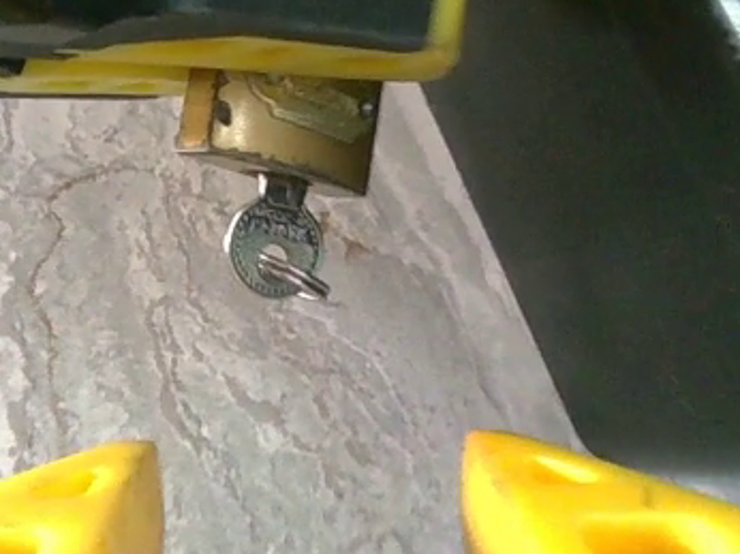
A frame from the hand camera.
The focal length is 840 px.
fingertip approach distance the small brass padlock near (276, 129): 1.4 inches
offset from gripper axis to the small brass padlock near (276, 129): left by 0.2 inches, up by 1.1 inches
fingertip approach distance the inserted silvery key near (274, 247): 1.3 inches
